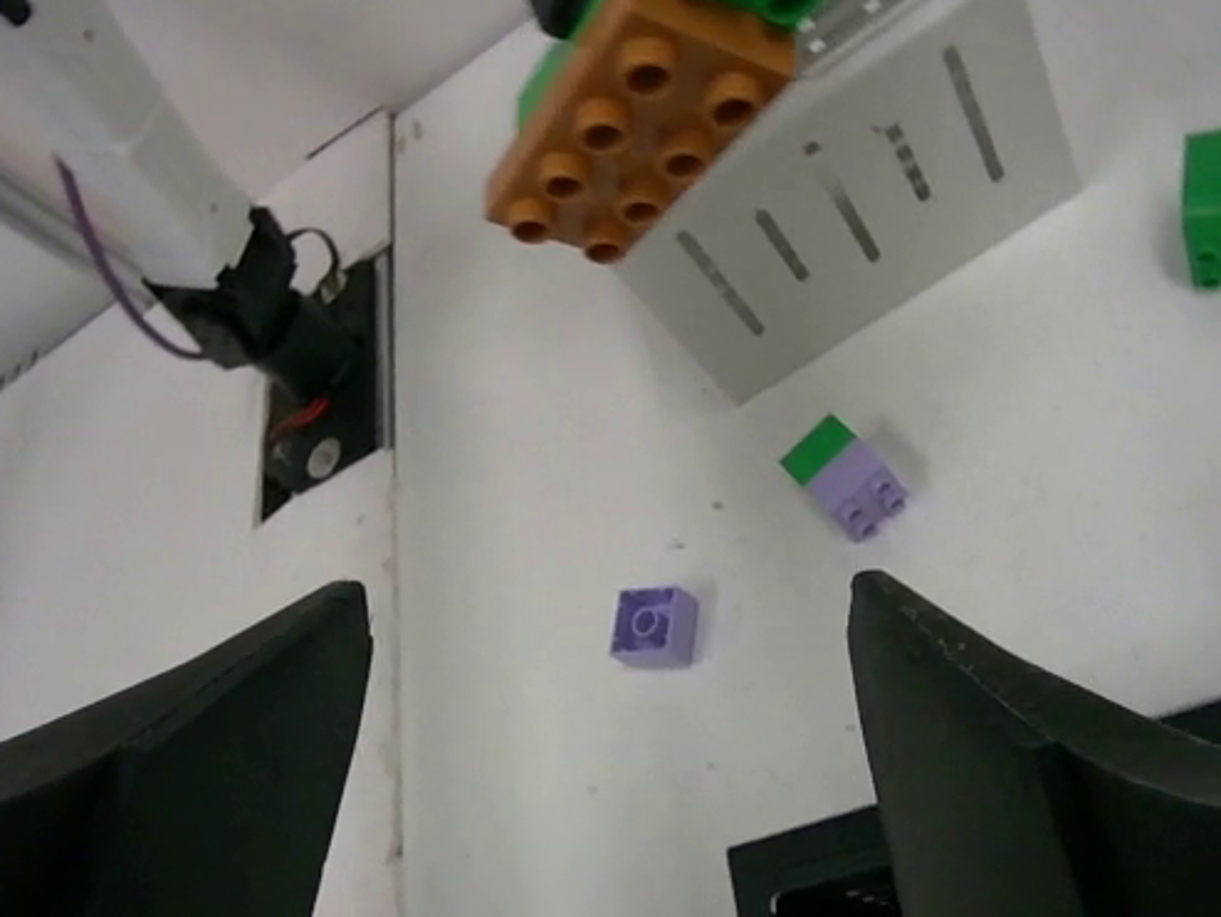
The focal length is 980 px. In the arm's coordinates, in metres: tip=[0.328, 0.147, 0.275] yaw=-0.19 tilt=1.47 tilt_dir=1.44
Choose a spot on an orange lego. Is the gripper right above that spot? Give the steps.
Orange lego: at (673, 70)
Where the gripper would land: (993, 880)
Error right in the image ≈ 0.031 m (measured parallel to the ground, though from here the point appears left of the landing spot)
Error up in the image ≈ 0.068 m
Image right, in the arm's axes = (cos(yaw), sin(yaw)) = (cos(-0.19), sin(-0.19)) = (0.982, -0.189)
Image up, in the arm's axes = (-sin(yaw), cos(yaw)) = (0.189, 0.982)
Move = error right × image right + error up × image up = 0.031 × (0.982, -0.189) + 0.068 × (0.189, 0.982) = (0.043, 0.061) m
Target = tip + move = (0.328, 0.147) + (0.043, 0.061) = (0.371, 0.208) m
Distance to move = √(0.043² + 0.061²) = 0.075 m
Lined up (within 0.02 m)? 0.075 ≥ 0.02, so no
